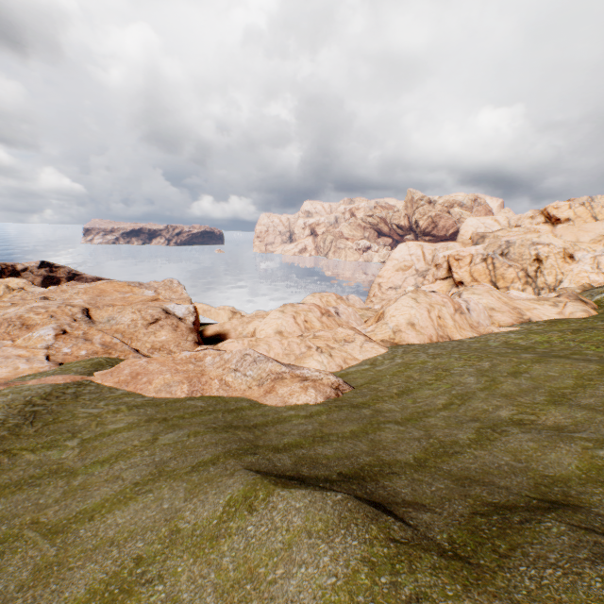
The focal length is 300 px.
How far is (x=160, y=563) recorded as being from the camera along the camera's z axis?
18.7ft

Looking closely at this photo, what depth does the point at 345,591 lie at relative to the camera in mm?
4047

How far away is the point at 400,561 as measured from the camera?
14.7ft

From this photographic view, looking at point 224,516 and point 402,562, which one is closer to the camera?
point 402,562

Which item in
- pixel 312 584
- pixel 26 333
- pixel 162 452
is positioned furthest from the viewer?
pixel 26 333

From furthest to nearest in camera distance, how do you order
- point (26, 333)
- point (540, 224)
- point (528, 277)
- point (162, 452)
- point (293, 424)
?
1. point (540, 224)
2. point (528, 277)
3. point (26, 333)
4. point (293, 424)
5. point (162, 452)

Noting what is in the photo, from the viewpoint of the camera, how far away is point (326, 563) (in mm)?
4438

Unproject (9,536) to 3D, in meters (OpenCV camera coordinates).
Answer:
(-7.07, 5.67, 7.30)

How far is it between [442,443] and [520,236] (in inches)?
2837

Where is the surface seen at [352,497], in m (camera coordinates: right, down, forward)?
(0.94, 3.65, 5.63)

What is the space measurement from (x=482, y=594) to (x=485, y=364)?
747 inches

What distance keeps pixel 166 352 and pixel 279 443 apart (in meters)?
27.4

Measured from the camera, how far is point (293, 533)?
200 inches

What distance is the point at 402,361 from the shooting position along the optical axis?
24469mm

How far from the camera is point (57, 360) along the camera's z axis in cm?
2759

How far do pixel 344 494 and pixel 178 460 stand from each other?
254 inches

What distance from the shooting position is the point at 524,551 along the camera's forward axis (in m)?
4.71

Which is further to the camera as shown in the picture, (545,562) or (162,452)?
(162,452)

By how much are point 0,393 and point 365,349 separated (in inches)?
1049

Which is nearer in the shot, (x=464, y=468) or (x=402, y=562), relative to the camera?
(x=402, y=562)

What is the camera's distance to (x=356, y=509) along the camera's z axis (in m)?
5.36

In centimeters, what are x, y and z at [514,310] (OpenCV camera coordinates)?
(3112, 117, 4416)

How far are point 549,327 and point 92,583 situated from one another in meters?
45.0
